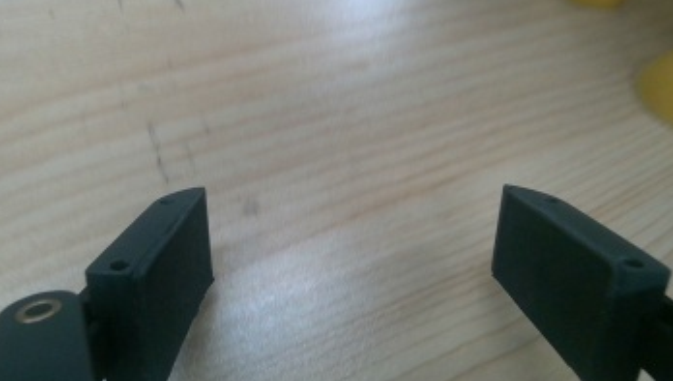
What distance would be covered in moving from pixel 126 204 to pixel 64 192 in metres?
0.019

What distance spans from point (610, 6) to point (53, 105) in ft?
0.761

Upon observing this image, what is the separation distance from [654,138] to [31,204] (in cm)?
21.1

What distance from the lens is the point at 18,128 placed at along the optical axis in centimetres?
12.5

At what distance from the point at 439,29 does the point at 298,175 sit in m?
0.092

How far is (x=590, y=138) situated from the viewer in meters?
0.157

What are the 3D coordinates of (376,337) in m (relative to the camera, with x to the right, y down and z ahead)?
(0.010, 0.039, 0.112)

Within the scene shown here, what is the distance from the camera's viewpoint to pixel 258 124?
5.45 inches

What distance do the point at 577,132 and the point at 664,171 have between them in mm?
31

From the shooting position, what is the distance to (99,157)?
0.124m

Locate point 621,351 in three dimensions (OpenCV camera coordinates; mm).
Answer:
(47, 27, 72)

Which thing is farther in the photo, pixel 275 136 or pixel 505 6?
pixel 505 6

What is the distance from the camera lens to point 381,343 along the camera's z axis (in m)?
0.111

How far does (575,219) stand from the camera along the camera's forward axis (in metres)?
0.083

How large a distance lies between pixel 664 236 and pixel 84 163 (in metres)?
0.184

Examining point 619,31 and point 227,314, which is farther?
point 619,31

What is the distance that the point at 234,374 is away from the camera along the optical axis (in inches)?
4.03

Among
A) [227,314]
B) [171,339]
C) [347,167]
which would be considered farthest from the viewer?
[347,167]

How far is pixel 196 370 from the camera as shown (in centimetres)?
10.1

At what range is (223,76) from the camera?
0.146m

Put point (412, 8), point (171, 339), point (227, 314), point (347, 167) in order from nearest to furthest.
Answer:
point (171, 339)
point (227, 314)
point (347, 167)
point (412, 8)

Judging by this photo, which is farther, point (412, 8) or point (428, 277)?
point (412, 8)

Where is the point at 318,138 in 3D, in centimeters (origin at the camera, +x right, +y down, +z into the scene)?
(-0.6, -1.7, 13.9)
